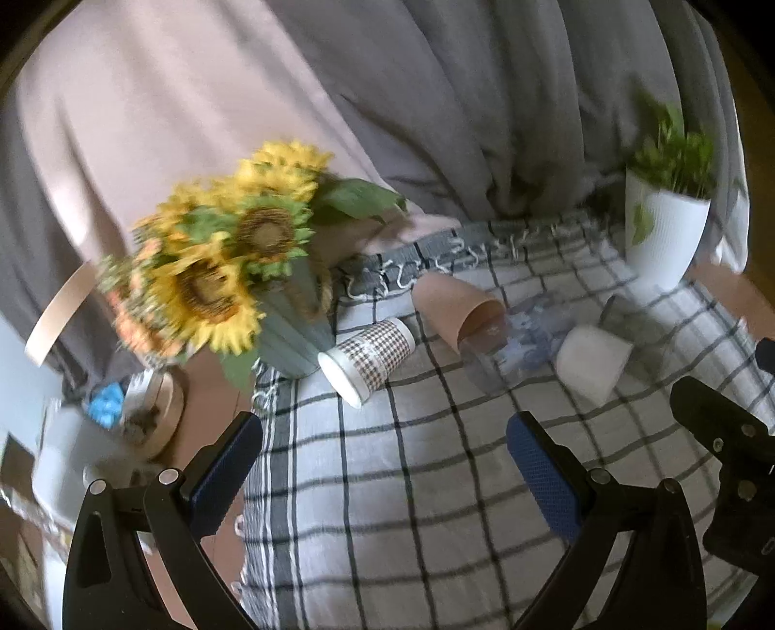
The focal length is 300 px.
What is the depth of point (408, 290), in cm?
44.4
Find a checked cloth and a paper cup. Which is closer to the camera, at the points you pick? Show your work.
Checked cloth: at (394, 512), depth ≈ 23.3 cm
Paper cup: at (356, 366), depth ≈ 29.3 cm
Compare the depths: 23.3 < 29.3
Closer: checked cloth
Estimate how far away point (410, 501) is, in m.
0.238
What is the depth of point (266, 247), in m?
0.203
